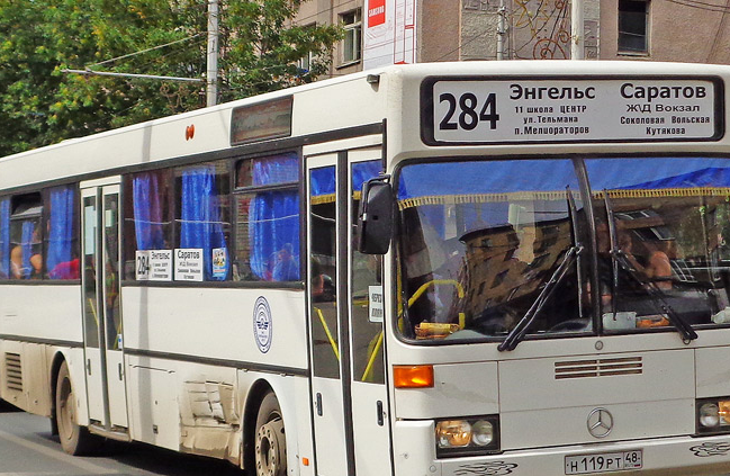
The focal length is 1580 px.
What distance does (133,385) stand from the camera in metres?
13.2

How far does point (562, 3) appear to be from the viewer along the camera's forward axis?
38082mm

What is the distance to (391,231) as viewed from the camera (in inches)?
337

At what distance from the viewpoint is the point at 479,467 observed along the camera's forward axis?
340 inches

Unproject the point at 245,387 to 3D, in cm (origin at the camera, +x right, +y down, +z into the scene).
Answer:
(-82, 103, 1097)

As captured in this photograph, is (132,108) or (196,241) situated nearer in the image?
(196,241)

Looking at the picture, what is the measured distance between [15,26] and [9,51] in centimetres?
105

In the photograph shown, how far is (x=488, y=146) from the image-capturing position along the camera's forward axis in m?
8.88

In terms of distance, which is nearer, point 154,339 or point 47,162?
point 154,339

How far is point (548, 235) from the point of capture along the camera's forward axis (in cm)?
880

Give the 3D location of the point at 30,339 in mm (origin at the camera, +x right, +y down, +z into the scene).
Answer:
(-3398, 1030, 16277)

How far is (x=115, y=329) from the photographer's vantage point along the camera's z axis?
44.7ft

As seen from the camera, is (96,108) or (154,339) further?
(96,108)

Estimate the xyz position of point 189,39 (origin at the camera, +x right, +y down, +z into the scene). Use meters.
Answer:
(-4.17, -4.71, 37.78)

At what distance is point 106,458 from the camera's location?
48.5 feet

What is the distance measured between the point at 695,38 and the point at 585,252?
32481mm

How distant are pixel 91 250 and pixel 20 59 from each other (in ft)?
101

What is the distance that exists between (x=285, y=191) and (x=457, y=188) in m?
1.91

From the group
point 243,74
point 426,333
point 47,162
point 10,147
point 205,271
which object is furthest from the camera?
point 10,147

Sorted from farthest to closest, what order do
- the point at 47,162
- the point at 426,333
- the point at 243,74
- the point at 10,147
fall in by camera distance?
the point at 10,147
the point at 243,74
the point at 47,162
the point at 426,333

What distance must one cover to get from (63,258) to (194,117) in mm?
3593

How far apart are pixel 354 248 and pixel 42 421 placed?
10.4 meters

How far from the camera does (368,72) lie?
923cm
